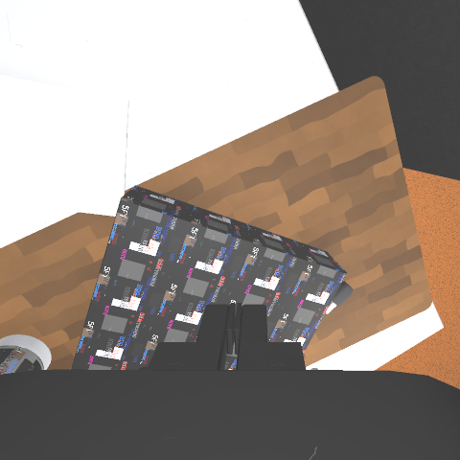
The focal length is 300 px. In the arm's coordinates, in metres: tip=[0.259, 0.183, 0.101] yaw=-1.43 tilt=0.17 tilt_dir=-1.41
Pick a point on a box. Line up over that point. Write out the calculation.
Box: pixel (193, 272)
Where the gripper would land: (219, 210)
Offset right in the picture: about -0.025 m
Offset up in the picture: about -0.038 m
Picture right, in the arm's axes = (cos(yaw), sin(yaw)) = (cos(-1.43), sin(-1.43)) = (0.140, -0.990)
Picture up, in the arm's axes = (-sin(yaw), cos(yaw)) = (0.990, 0.140)
Move = offset right * picture right + offset up * picture up = -0.025 * (0.140, -0.990) + (-0.038) * (0.990, 0.140) = (-0.041, 0.019) m
New position = tip + move = (0.259, 0.183) + (-0.041, 0.019) = (0.218, 0.202) m
Length of the move = sqrt((-0.041)^2 + 0.019^2) = 0.045 m
Lined up to begin with (within 0.02 m)? 0.045 >= 0.02, so no
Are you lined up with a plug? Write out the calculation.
Plug: pixel (340, 296)
Where the gripper would land: (219, 210)
Offset right in the picture: about 0.126 m
Offset up in the picture: about -0.101 m
Picture right, in the arm's axes = (cos(yaw), sin(yaw)) = (cos(-1.43), sin(-1.43)) = (0.140, -0.990)
Picture up, in the arm's axes = (-sin(yaw), cos(yaw)) = (0.990, 0.140)
Move = offset right * picture right + offset up * picture up = 0.126 * (0.140, -0.990) + (-0.101) * (0.990, 0.140) = (-0.082, -0.139) m
New position = tip + move = (0.259, 0.183) + (-0.082, -0.139) = (0.177, 0.044) m
Length of the move = sqrt((-0.082)^2 + (-0.139)^2) = 0.161 m
Lined up (within 0.02 m)? 0.161 >= 0.02, so no
